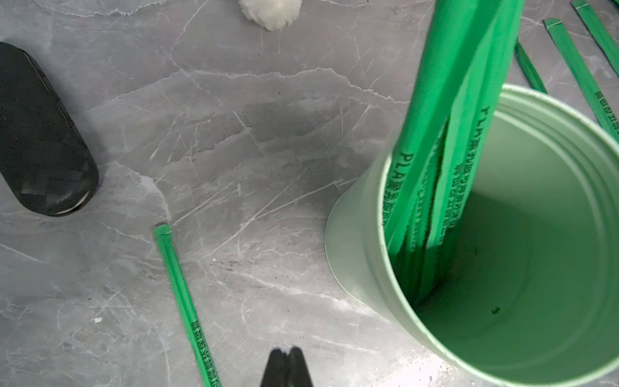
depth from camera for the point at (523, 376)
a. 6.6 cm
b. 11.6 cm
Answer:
b
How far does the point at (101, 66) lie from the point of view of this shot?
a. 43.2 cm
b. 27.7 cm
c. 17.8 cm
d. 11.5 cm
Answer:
b
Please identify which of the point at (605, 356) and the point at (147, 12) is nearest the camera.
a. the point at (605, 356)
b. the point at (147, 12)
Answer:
a
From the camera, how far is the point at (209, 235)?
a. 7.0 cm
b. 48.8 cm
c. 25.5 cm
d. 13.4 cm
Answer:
c
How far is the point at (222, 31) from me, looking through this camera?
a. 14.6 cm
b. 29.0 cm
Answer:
b
